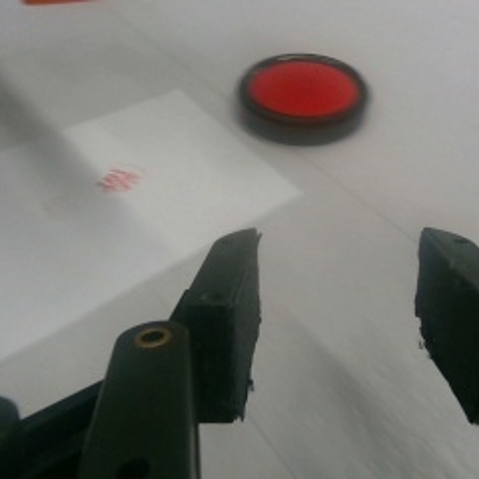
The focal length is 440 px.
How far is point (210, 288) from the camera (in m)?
0.077
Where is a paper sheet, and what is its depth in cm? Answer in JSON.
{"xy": [22, 234], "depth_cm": 16.9}
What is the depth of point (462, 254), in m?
0.087
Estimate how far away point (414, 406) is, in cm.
13.1
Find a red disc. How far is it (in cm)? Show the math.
Position in the image: (302, 88)
Opposite edges: (250, 88), (358, 88)
Apparent size = 358 - 250 = 108 px
Actual size ≈ 5.5 cm
Depth = focal length × actual size / apparent size = 440 × 5.5 / 108 = 22.4 cm
